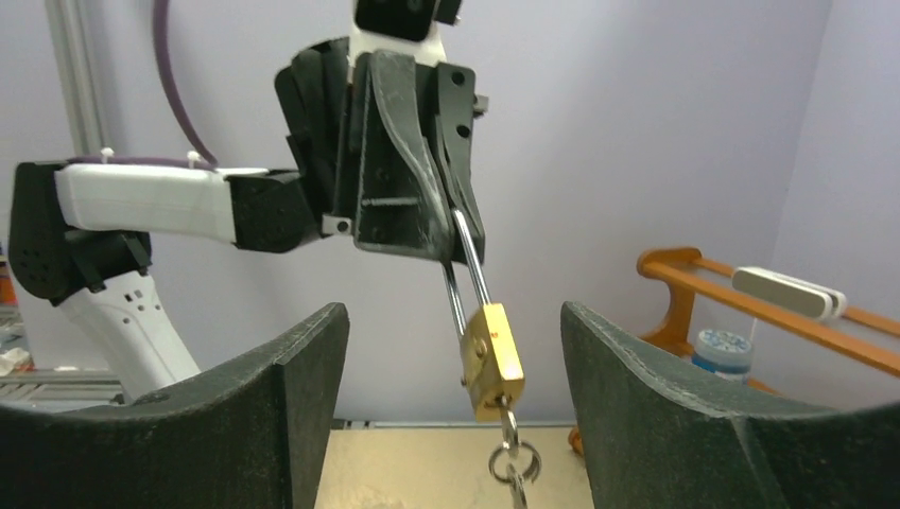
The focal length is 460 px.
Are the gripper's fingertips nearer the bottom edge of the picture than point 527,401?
no
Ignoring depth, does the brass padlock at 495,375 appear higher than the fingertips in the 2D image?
no
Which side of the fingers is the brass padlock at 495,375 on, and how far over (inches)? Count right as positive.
0.5
